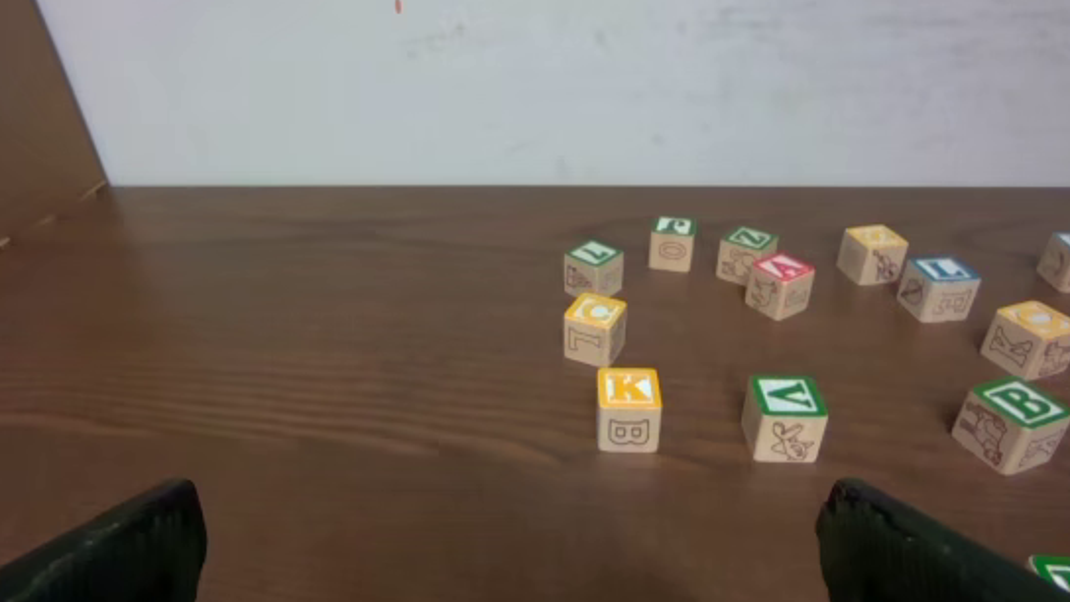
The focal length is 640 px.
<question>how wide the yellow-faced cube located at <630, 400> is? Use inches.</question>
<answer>1.2</answer>
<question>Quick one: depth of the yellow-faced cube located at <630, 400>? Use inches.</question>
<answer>12.3</answer>
